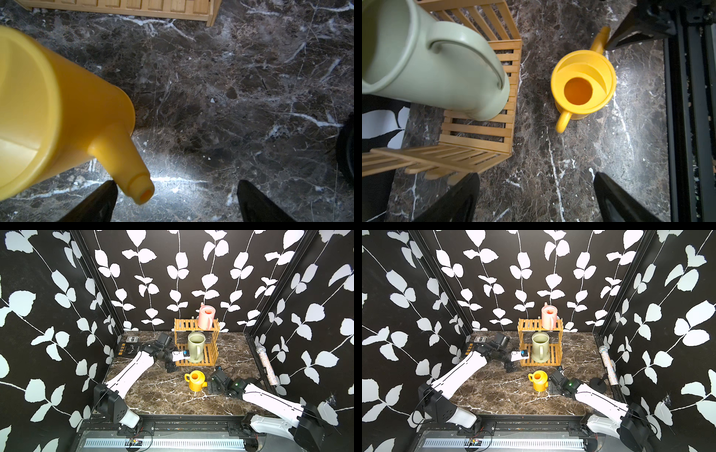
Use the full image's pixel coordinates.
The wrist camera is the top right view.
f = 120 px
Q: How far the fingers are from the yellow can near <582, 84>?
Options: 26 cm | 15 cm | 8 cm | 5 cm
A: 15 cm
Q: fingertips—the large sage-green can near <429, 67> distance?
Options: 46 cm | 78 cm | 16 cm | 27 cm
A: 16 cm
